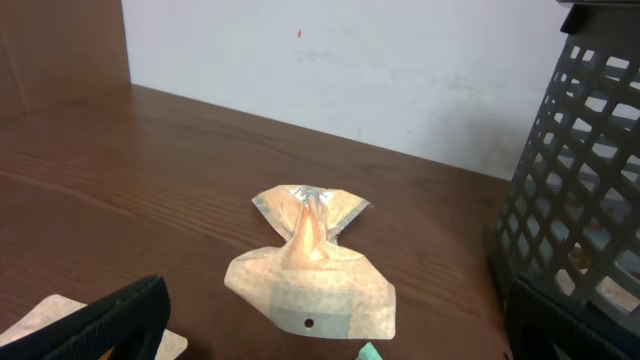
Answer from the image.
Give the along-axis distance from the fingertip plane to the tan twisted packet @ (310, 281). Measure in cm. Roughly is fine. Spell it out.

thirteen centimetres

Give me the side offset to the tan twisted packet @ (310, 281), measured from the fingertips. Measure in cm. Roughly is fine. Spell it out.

one centimetre to the left

